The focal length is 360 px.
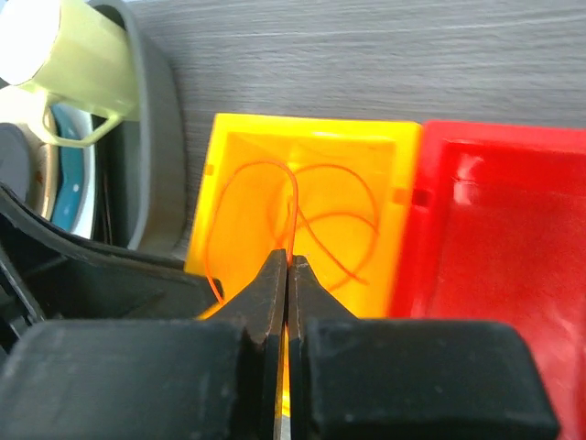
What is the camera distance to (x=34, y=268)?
14.6 centimetres

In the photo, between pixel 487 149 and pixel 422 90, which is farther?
pixel 422 90

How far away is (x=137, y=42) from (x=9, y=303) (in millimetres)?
229

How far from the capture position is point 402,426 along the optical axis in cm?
2.8

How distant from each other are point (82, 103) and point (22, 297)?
213 millimetres

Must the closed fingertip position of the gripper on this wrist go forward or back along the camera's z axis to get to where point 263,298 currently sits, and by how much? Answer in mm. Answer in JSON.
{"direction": "back", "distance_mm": 57}

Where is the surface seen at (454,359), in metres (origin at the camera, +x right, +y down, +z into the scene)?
(0.014, 0.013, 0.032)

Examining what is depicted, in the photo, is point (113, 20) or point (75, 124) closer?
point (113, 20)

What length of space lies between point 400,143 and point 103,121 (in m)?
0.313

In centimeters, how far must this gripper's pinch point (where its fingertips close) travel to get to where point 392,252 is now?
4.8

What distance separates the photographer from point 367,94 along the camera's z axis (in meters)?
0.256

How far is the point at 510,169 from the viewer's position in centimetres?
17.2

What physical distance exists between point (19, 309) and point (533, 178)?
0.236m

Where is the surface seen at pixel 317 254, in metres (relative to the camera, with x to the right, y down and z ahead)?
(0.016, 0.025, 0.258)

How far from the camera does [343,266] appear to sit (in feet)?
0.815

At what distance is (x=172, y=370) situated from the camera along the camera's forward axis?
0.031 meters

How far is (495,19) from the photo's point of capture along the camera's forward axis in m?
0.223

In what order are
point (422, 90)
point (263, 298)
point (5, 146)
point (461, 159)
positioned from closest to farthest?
point (263, 298) < point (461, 159) < point (422, 90) < point (5, 146)

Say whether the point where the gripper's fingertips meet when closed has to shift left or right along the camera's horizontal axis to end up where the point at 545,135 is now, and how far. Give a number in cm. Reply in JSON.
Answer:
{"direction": "right", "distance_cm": 10.0}

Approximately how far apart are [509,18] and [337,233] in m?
0.172

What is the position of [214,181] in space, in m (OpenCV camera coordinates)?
(-0.046, -0.022, 0.209)

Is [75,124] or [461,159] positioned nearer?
[461,159]

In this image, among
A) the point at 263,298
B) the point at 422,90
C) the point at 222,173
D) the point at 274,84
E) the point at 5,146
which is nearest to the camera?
the point at 263,298

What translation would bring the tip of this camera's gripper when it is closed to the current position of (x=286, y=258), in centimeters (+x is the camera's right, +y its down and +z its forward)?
(0.0, -0.4, -1.7)

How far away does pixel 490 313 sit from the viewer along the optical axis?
205 millimetres

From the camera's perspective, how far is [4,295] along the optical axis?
0.135 metres

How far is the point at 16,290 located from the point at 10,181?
0.881 feet
